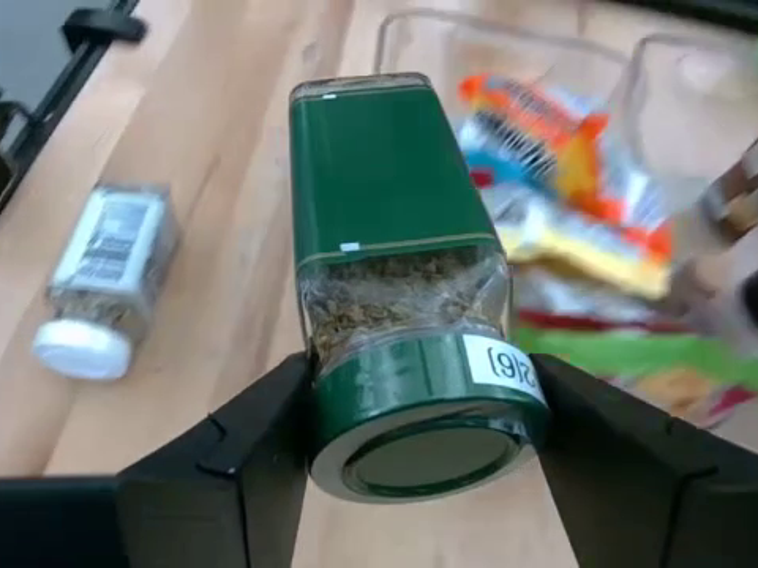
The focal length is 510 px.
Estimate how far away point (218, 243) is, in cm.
33.2
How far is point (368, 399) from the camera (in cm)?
8.0
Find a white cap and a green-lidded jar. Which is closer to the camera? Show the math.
White cap: pixel (81, 347), depth ~ 24.1 cm
Green-lidded jar: pixel (433, 415), depth ~ 8.0 cm
Comparison: 8.0 < 24.1
Closer to the camera: green-lidded jar
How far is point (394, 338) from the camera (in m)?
0.086
